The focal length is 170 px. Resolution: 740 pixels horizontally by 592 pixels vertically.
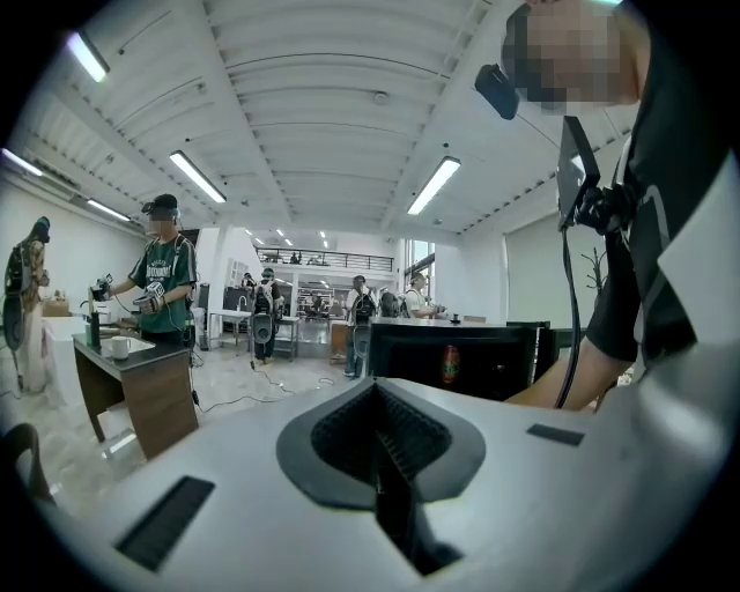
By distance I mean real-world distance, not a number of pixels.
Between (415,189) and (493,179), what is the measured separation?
3.576 feet

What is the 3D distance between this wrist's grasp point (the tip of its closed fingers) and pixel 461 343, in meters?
0.251

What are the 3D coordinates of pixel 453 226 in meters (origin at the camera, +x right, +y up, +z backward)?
(1.719, 1.385, -3.255)

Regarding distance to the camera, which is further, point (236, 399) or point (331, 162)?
point (331, 162)

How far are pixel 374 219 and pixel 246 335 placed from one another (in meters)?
3.525

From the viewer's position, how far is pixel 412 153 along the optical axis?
1.628 m

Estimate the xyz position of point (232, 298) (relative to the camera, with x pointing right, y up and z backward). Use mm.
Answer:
(-2756, -115, -2974)

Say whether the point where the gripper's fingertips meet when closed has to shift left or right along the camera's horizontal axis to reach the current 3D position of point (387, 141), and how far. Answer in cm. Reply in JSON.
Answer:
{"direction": "right", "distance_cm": 18.3}

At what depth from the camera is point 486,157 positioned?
1472 mm

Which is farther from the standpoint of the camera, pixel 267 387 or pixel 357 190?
pixel 357 190

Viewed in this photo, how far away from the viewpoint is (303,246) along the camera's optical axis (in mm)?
4447

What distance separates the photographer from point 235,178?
196.1 centimetres

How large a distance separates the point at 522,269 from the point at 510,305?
0.633 m

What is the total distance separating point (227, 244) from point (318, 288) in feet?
7.834

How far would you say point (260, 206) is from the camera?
2762 millimetres

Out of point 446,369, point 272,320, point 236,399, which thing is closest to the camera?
point 446,369

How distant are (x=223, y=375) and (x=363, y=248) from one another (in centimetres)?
406.1

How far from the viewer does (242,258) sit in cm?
391.0

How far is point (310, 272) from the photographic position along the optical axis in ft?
14.436

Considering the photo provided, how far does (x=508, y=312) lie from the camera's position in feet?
8.275

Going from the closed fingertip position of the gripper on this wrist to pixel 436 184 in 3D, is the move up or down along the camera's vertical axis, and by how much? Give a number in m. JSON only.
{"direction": "up", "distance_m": 1.274}

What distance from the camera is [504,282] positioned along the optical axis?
2.501 m

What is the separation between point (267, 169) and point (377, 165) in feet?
4.760

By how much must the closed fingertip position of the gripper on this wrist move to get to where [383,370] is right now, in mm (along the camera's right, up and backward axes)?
(14, -79, -172)

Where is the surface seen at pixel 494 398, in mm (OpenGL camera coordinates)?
(308, -262, -340)

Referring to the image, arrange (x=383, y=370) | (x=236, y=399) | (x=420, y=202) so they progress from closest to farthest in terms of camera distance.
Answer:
1. (x=383, y=370)
2. (x=236, y=399)
3. (x=420, y=202)
